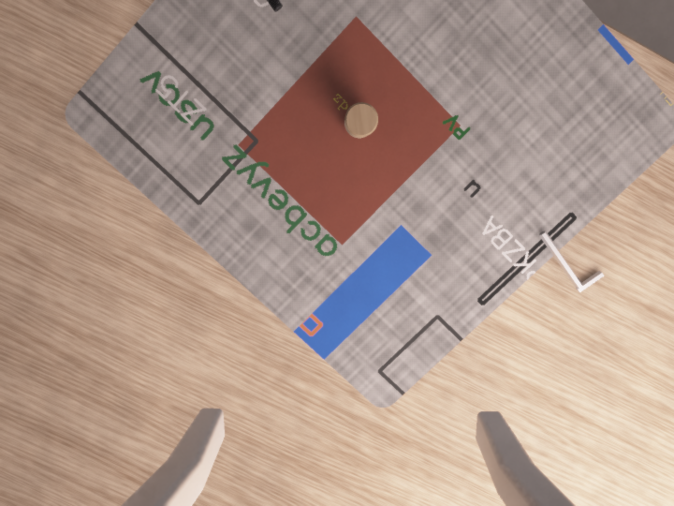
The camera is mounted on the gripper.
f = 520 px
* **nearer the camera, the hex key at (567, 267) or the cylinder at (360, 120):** cylinder
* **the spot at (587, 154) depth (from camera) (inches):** 16.7
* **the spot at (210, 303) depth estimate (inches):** 17.8
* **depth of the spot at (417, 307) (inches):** 17.8
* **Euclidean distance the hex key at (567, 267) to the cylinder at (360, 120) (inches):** 8.5
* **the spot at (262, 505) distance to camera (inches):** 19.3
